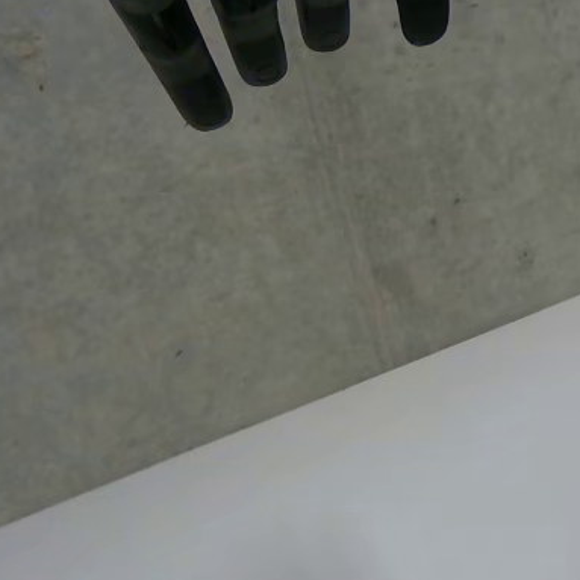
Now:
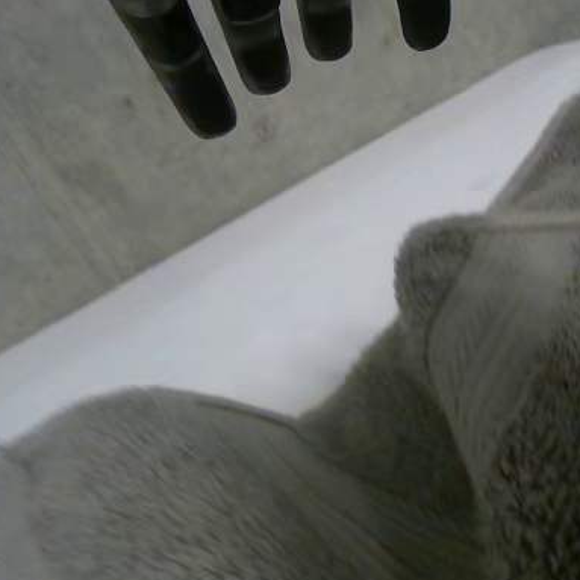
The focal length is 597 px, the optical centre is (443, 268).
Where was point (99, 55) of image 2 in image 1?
[423, 182]
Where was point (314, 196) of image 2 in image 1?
[572, 327]
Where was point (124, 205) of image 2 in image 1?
[411, 303]
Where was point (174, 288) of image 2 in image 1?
[463, 387]
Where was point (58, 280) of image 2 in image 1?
[350, 356]
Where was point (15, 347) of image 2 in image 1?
[310, 405]
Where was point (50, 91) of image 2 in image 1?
[385, 206]
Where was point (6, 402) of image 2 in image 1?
[341, 456]
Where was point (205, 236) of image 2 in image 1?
[462, 341]
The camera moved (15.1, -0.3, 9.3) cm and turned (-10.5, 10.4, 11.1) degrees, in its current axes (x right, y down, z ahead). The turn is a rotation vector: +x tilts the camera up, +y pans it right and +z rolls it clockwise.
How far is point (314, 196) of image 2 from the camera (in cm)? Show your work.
In image 1: (572, 327)
Lens distortion: small
Corrected for the turn = (572, 327) rotated by (10.5, -10.4, -11.1) degrees = (460, 203)
Parallax in x = 460 - 314 = 146 px
Pixels from centre = 460 - 443 = 17 px
Depth = (focal length * move right - pixels from centre * move ahead) / parallax = (597 * 15.1 - 17 * 9.3) / 146 = (9014.7 - 158.1) / 146 = 8856.6 / 146 = 60.7 cm
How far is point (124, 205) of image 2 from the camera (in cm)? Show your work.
In image 1: (411, 303)
Lens distortion: small
Corrected for the turn = (411, 303) rotated by (10.5, -10.4, -11.1) degrees = (297, 210)
Parallax in x = 297 - 124 = 173 px
Pixels from centre = 297 - 443 = -146 px
Depth = (focal length * move right - pixels from centre * move ahead) / parallax = (597 * 15.1 - (-146) * 9.3) / 173 = (9014.7 - (-1357.8)) / 173 = 10372.5 / 173 = 60.0 cm
